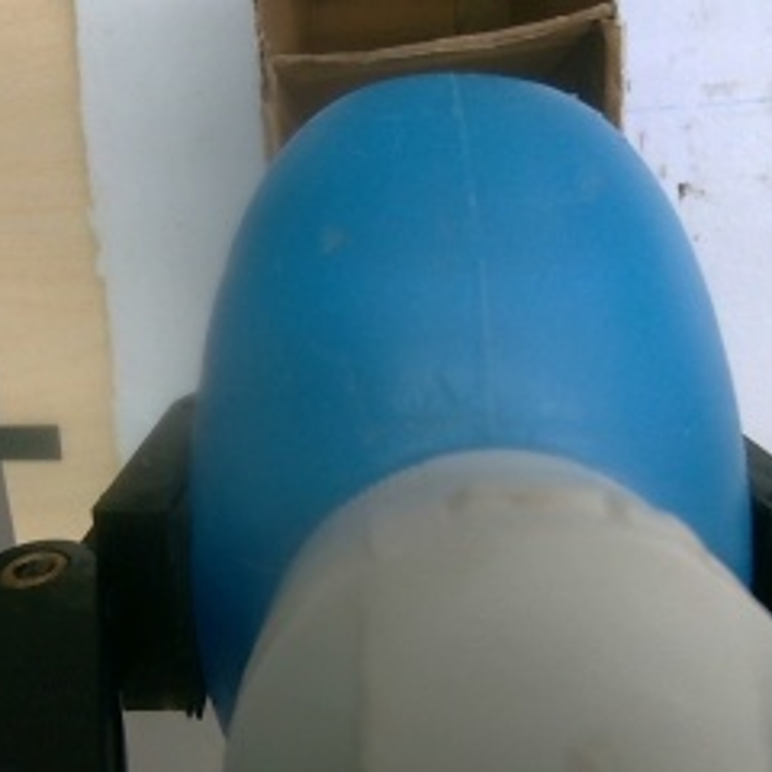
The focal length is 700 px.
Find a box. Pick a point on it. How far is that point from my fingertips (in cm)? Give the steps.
Where the fingertips would meet: pixel (423, 433), depth ≈ 11.4 cm
Box: pixel (484, 40), depth ≈ 19.2 cm
Forward = object depth − fingertip depth = 19.2 − 11.4 = 7.8 cm
Right of the fingertips ≈ 2.3 cm
Down from the fingertips ≈ -10.3 cm
Straight-line distance = √(forward² + right² + down²) = √(7.8² + 2.3² + (-10.3)²) = 13.1 cm
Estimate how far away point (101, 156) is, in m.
0.370
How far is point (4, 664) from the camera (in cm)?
6.6
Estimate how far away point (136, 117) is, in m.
0.365
